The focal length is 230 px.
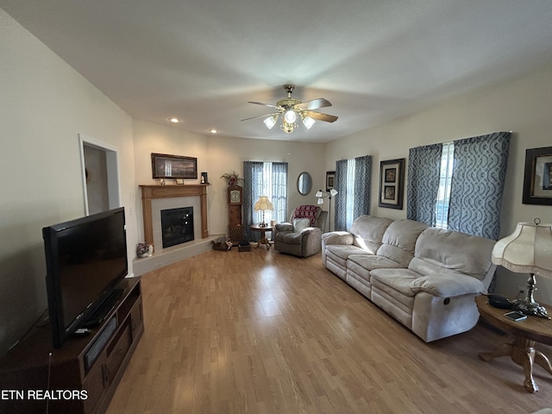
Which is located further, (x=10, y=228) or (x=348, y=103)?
(x=348, y=103)

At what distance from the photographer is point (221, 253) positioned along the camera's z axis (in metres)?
5.12

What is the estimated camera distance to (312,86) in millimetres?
2543

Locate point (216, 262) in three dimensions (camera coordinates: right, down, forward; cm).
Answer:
(-119, 110, 450)

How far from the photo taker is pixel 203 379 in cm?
179

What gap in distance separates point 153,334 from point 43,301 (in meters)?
0.97

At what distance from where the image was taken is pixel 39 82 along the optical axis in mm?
1761

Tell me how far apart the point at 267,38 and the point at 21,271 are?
2.39 m

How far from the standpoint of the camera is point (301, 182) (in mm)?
6102

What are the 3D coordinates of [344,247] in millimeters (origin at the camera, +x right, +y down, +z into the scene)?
(1192, 697, 3955)

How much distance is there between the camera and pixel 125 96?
288cm

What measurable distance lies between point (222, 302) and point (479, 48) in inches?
141

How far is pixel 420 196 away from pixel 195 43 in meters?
3.37

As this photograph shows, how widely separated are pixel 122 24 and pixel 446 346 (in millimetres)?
3764

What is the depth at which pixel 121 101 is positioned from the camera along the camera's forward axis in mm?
3074

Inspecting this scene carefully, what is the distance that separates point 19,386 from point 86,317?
393 mm

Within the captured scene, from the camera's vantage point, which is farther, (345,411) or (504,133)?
(504,133)

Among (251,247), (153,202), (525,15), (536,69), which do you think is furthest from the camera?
(251,247)

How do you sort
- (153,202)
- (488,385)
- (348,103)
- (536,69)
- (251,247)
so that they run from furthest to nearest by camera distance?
(251,247) > (153,202) > (348,103) > (536,69) > (488,385)

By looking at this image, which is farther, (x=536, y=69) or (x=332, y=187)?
(x=332, y=187)

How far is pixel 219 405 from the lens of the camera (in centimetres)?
158

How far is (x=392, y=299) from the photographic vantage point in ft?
8.47

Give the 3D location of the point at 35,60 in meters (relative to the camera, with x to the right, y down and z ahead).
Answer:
(-1.82, -1.11, 1.72)
